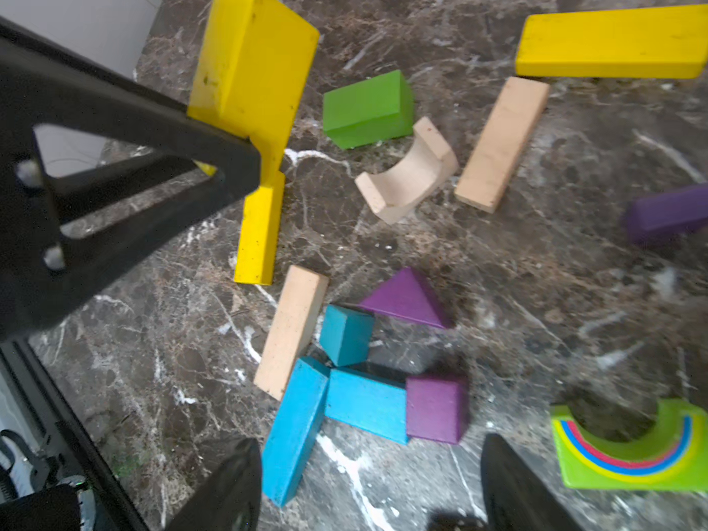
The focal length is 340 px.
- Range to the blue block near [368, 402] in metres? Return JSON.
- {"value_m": 0.217}
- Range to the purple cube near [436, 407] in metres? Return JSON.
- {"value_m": 0.182}
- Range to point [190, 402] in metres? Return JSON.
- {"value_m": 0.314}
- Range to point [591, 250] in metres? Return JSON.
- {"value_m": 0.183}
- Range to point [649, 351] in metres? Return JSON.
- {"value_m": 0.165}
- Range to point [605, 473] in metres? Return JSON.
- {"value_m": 0.145}
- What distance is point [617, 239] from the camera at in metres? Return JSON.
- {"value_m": 0.178}
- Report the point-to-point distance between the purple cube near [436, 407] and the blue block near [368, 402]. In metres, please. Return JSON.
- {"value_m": 0.050}
